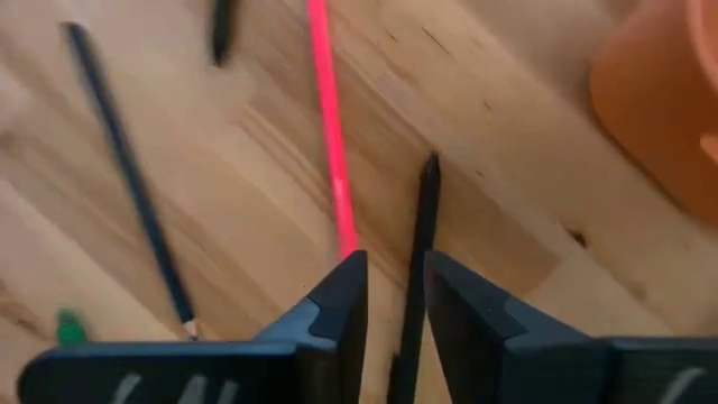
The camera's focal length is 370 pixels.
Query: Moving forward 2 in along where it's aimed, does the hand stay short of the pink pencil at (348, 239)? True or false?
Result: true
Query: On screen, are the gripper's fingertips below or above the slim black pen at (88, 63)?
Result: below
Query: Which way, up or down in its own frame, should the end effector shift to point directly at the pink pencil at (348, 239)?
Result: down
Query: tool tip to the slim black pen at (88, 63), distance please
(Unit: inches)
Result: 7.7 in
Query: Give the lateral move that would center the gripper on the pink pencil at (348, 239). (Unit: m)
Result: left 0.020 m
